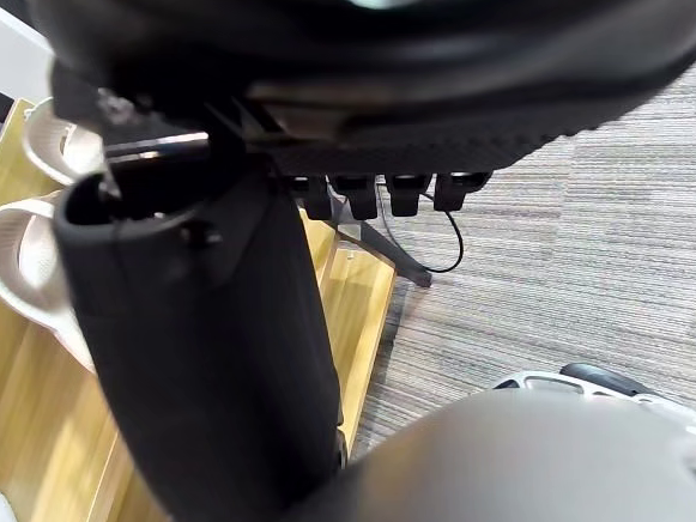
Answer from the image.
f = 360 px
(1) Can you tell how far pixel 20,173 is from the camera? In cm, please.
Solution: 35.2 centimetres
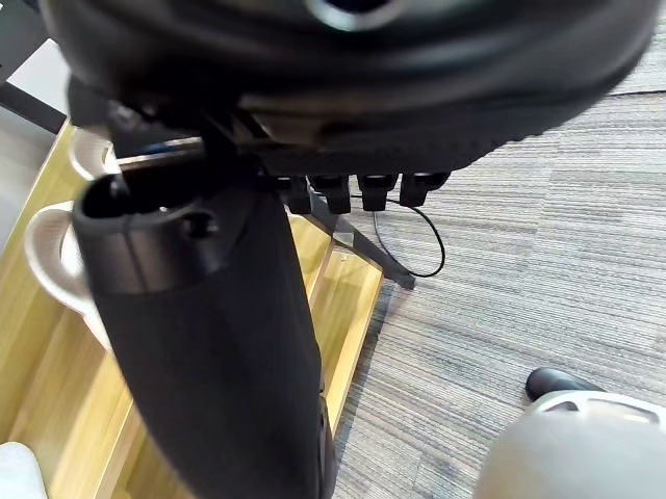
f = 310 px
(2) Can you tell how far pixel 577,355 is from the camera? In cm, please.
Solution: 45.7 centimetres
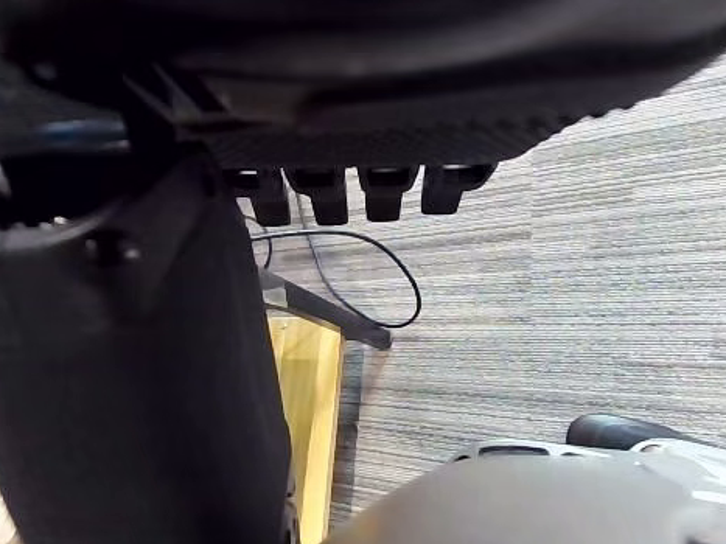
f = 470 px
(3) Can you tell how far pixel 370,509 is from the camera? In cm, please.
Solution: 7.8 centimetres
